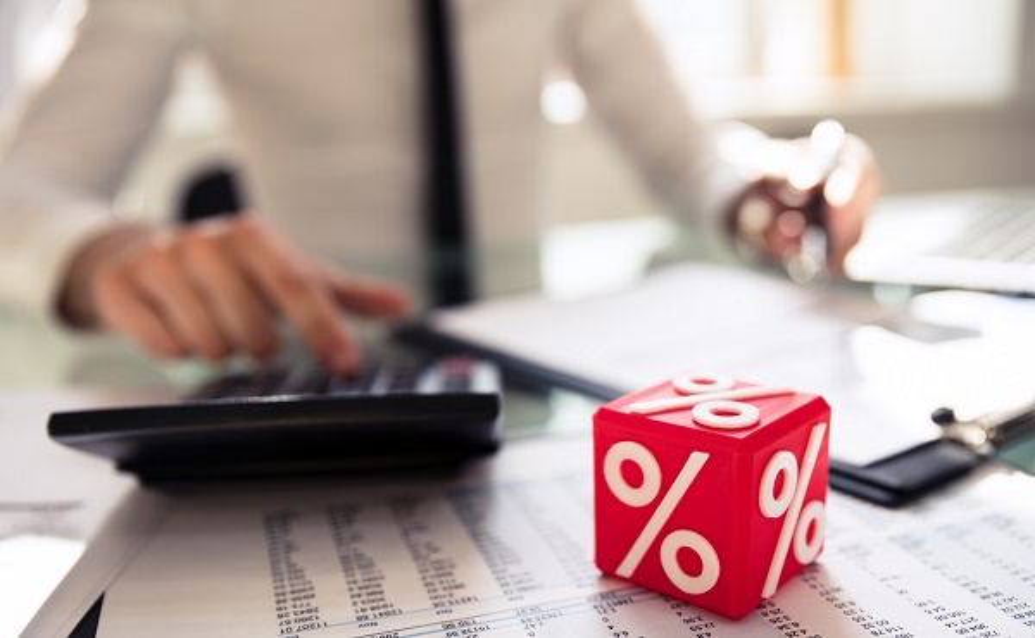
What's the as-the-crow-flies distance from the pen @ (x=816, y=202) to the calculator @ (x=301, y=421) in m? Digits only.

0.386

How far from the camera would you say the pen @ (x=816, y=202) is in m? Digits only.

0.734

